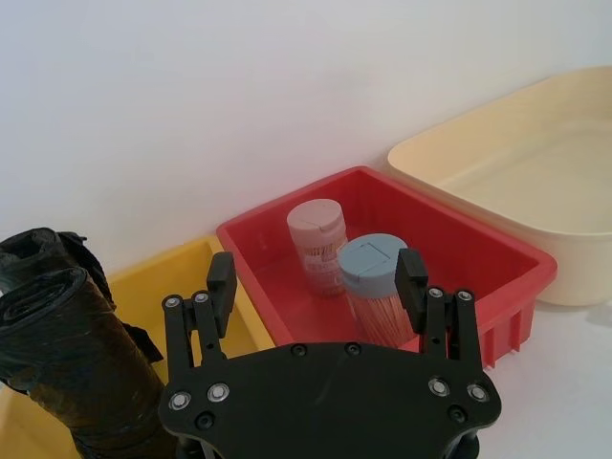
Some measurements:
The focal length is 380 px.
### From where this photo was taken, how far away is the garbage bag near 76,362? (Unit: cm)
17.2 centimetres

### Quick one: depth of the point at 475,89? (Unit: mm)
495 millimetres

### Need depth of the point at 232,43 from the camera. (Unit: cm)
34.2 centimetres

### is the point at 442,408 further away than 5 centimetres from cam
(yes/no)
Yes

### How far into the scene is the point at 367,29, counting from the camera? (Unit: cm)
39.6 centimetres

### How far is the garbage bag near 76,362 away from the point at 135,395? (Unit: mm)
40 millimetres

